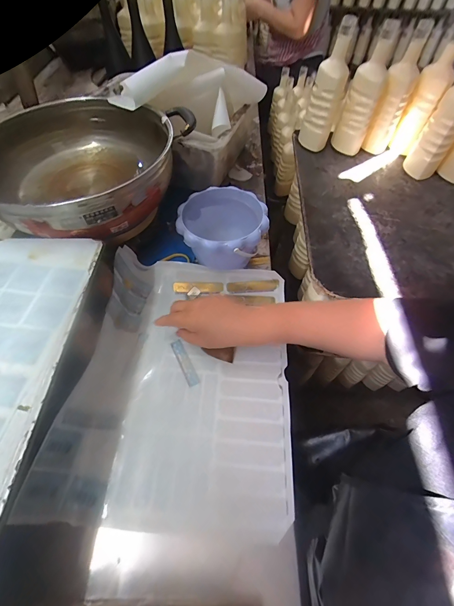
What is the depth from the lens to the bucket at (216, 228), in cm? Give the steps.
Edges: (176, 228), (269, 228)
Physical size across the view ≈ 17.5 cm
Size in pixels = 269 - 176 = 93 px
Focal length ≈ 280 px
Distance from the camera = focal length * physical size / size in pixels = 280 * 17.5 / 93 = 52.7 cm
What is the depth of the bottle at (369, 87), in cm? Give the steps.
Edges: (392, 19), (340, 153)
Physical size across the view ≈ 35.8 cm
Size in pixels = sqrt((392 - 340)^2 + (153 - 19)^2) = 144 px
Distance from the camera = focal length * physical size / size in pixels = 280 * 35.8 / 144 = 69.6 cm
